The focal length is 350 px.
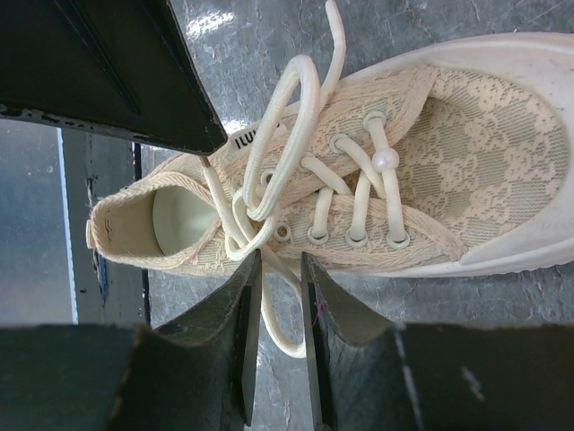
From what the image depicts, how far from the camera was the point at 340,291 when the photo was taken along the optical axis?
0.106 m

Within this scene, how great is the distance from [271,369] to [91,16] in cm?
21.9

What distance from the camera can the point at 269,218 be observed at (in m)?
0.137

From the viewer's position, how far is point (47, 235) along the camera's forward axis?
396 mm

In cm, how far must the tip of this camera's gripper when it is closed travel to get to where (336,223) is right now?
3.0

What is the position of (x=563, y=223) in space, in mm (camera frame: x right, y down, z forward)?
(86, 2, 107)

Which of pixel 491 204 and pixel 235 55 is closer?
pixel 491 204

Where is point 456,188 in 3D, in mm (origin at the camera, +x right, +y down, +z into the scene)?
(67, -11, 137)

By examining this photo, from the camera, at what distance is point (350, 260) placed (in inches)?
5.70

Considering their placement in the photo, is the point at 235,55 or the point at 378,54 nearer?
the point at 378,54

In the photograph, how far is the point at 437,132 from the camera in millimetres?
141

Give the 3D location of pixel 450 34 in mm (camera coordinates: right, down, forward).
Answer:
(78, -86, 164)

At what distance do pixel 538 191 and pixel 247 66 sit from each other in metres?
0.183

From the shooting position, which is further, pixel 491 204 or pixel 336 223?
pixel 336 223

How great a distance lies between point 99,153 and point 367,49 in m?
0.262

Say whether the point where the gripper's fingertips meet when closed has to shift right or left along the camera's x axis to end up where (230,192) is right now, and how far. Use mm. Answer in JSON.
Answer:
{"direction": "left", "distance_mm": 22}

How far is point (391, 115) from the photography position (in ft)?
0.437

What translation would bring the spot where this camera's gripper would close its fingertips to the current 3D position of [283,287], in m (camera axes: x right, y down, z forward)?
(0.001, 0.026, 0.079)

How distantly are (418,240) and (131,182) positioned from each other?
258 millimetres

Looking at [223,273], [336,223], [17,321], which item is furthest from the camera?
[17,321]

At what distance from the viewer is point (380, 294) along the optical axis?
0.193 meters

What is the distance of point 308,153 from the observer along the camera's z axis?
0.477ft

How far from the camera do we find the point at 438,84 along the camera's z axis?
125 mm

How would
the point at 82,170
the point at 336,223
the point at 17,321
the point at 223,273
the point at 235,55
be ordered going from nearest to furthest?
the point at 336,223, the point at 223,273, the point at 235,55, the point at 82,170, the point at 17,321

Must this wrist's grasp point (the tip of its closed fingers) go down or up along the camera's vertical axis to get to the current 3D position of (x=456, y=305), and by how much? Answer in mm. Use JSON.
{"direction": "down", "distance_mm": 23}

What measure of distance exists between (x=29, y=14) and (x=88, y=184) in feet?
0.917

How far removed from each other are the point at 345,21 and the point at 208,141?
0.114 m
